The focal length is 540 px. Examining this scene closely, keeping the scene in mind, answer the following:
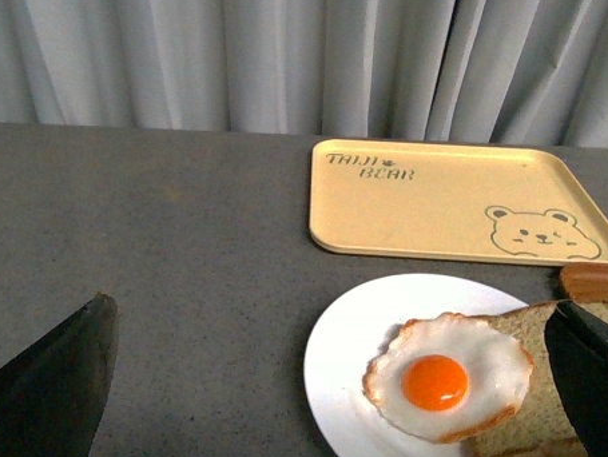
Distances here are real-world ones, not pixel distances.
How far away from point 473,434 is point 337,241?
23.1cm

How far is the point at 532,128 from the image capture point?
28.56 inches

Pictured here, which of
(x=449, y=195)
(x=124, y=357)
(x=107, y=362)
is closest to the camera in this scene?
(x=107, y=362)

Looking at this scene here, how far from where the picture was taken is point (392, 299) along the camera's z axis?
44.0cm

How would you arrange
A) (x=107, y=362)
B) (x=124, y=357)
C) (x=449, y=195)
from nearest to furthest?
(x=107, y=362), (x=124, y=357), (x=449, y=195)

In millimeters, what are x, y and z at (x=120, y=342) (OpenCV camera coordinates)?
(-142, 88, 409)

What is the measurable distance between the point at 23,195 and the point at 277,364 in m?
0.38

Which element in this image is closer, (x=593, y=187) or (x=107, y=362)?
(x=107, y=362)

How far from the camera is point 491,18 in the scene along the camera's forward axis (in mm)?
617

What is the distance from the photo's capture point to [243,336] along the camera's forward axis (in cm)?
42.0

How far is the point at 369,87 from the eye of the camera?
2.240 ft

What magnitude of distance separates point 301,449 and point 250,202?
1.000 feet

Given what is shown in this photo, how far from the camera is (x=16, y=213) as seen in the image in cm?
55.7

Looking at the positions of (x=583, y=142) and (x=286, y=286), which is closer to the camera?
(x=286, y=286)

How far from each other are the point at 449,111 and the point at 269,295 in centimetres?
37.7

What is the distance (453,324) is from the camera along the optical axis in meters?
0.40

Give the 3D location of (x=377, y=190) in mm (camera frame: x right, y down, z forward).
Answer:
(83, -44, 612)

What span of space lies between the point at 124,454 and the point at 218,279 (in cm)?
17.6

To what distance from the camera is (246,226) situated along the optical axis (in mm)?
547

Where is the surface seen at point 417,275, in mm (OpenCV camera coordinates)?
(95, 40, 458)

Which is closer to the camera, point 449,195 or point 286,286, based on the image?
point 286,286

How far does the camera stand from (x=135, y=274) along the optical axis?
1.569 ft

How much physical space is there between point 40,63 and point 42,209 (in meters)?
0.21
